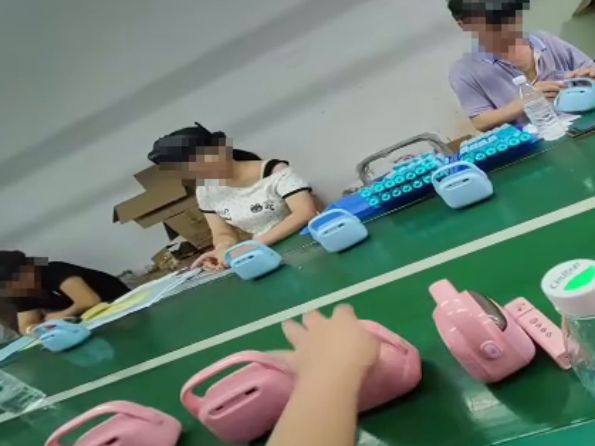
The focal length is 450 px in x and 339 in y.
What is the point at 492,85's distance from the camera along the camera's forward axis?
1282mm

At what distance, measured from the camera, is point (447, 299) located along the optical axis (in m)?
0.422

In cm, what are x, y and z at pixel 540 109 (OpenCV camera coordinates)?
(59.0, -37.9, 98.3)

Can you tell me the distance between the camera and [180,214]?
4.317m

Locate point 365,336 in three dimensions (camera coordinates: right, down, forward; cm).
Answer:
(6.2, 13.5, 41.4)

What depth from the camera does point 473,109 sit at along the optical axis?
4.376 feet

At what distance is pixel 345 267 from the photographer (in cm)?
117.8

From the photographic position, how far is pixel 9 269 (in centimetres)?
251.3

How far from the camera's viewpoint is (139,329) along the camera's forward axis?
7.109 ft

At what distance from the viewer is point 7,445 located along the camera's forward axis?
4.656 ft

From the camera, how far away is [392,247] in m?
1.090

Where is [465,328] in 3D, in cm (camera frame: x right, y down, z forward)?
(14.8, 13.0, 39.0)
